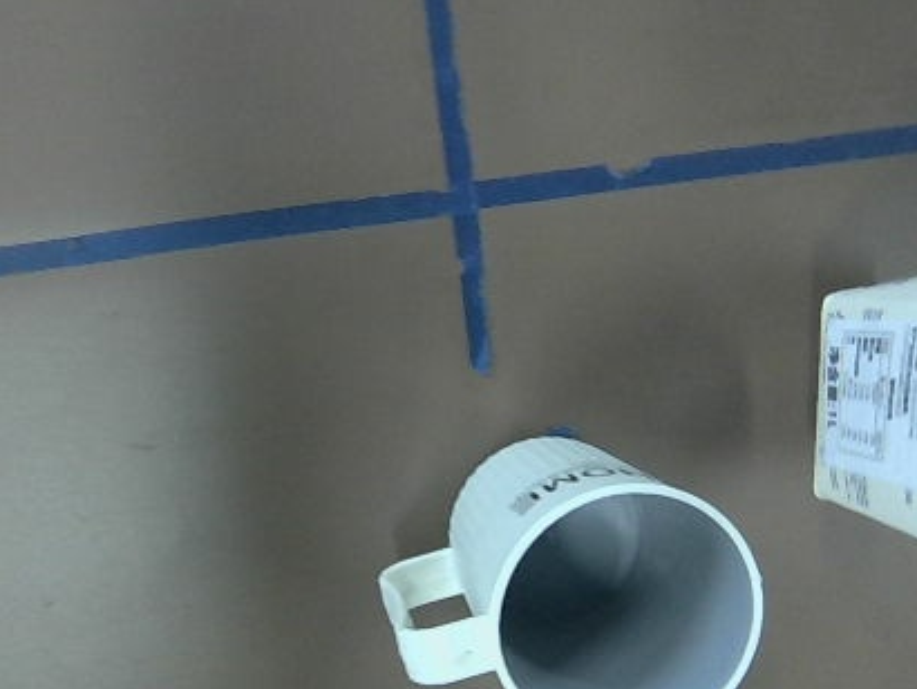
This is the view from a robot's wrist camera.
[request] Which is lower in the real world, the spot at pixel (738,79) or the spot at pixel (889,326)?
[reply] The spot at pixel (738,79)
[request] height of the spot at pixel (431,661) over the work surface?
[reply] 2.8 in
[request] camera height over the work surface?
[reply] 15.6 in
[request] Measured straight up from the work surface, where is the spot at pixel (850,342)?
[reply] 1.5 in
